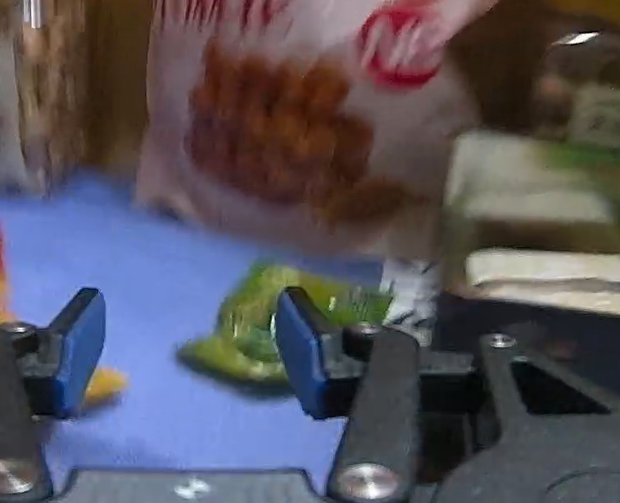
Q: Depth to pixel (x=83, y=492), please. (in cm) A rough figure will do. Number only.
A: 6
